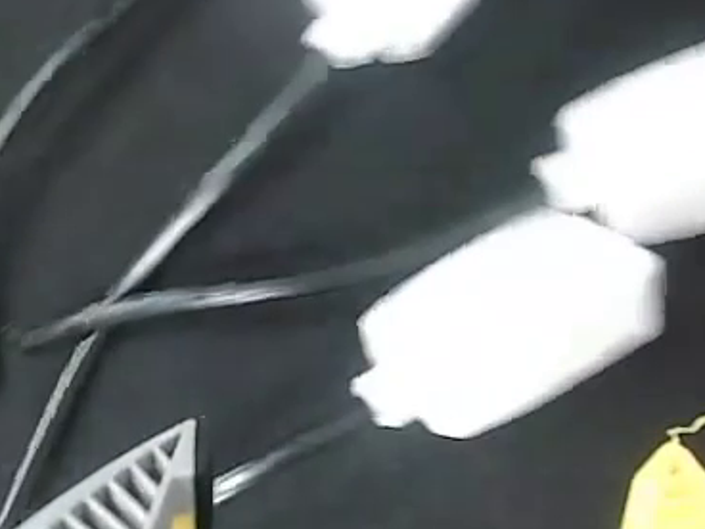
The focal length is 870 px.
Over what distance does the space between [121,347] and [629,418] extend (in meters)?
0.117

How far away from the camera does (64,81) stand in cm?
20.8

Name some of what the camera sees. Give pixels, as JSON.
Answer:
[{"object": "white rectangular plastic socket block", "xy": [508, 328]}]

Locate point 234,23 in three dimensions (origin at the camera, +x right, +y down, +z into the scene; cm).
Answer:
(-2.8, -5.6, 20.7)

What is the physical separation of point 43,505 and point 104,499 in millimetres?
110

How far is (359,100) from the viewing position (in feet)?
0.672

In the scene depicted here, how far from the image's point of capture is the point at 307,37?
20.6 centimetres

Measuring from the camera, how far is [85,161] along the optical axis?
20.7cm

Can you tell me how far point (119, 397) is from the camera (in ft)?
0.671

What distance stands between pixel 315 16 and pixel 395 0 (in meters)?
0.026

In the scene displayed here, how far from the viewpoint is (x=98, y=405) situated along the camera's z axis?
0.671 ft

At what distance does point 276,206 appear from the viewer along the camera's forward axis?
205 mm

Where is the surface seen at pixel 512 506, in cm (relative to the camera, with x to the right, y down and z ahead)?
(3.6, 5.5, 20.0)

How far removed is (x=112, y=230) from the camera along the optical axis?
0.676 feet

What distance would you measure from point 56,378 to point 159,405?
1.05 inches
